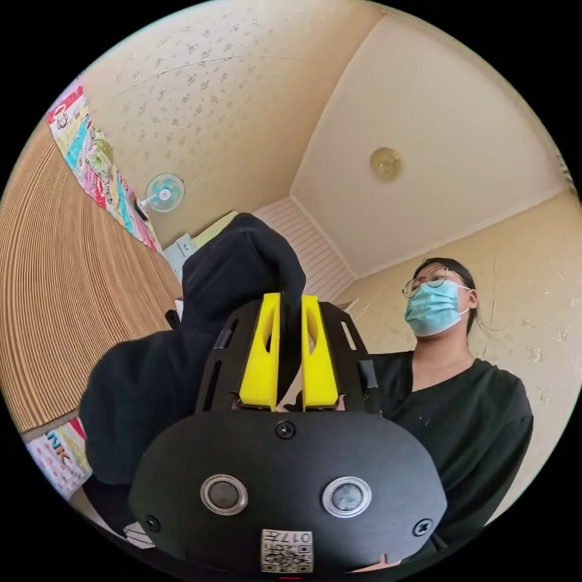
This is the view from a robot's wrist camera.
The camera is separated from pixel (176, 204) by 1.87 meters.
distance from pixel (170, 194) to pixel (225, 155) is roughly 1.13 meters
Comparing pixel (143, 331) with pixel (154, 199), the nearer to the camera is pixel (143, 331).
The distance from the camera to pixel (170, 194) is 1.73 meters.
Relative to the camera, pixel (168, 167) sits at a depth of 1.60 meters.
The vector from pixel (143, 331) to pixel (154, 199) has a length of 1.99 meters.
The estimated depth of pixel (352, 429) from the camera is 0.05 meters.
